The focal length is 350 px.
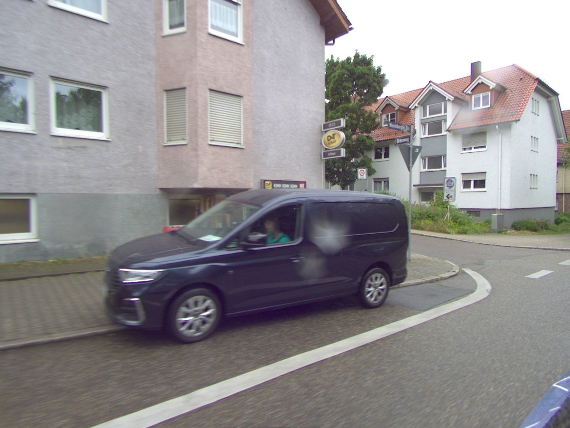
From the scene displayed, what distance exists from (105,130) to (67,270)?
336cm

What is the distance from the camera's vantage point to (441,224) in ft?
60.9

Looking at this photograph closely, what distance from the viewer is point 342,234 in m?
5.25

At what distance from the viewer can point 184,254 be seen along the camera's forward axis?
404 cm

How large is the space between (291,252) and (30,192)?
6.45 m

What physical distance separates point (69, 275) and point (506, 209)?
2537 cm

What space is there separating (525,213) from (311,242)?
26183mm

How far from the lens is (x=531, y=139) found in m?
25.6

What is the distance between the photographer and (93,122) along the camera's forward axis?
348 inches

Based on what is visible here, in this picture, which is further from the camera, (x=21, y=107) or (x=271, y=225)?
(x=21, y=107)

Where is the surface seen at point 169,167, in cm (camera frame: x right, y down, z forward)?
(-307, -119, 935)

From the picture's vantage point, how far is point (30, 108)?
7670 millimetres

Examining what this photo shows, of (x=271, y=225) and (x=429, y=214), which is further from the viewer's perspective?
(x=429, y=214)

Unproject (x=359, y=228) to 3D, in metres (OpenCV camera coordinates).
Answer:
(1.15, 0.21, 5.47)

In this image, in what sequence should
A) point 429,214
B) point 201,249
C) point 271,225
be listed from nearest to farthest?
point 201,249 < point 271,225 < point 429,214

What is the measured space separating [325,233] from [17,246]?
22.2 feet

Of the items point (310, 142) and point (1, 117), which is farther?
point (310, 142)

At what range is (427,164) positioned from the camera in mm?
28315

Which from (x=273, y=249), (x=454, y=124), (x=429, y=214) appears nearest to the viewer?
(x=273, y=249)

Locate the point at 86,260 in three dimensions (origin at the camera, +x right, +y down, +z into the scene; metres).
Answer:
(-4.71, 1.07, 8.36)

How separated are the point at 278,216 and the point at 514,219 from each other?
23988mm

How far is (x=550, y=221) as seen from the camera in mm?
25858

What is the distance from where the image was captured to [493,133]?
24.0m
